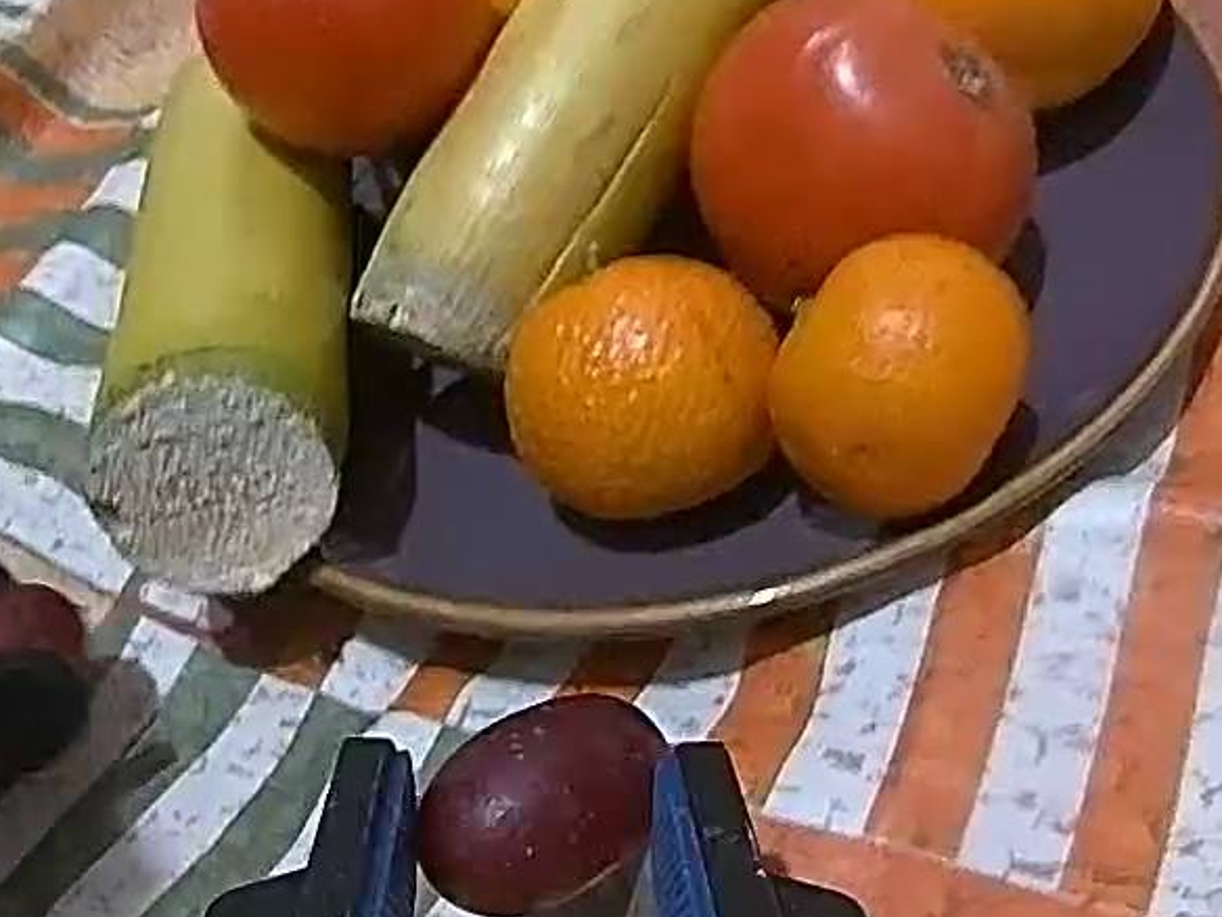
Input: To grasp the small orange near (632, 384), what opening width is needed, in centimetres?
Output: 3.4cm
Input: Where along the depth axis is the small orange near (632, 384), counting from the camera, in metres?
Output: 0.158m
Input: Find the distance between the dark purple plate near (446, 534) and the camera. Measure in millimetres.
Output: 181mm
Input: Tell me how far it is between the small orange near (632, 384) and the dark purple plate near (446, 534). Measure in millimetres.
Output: 38mm
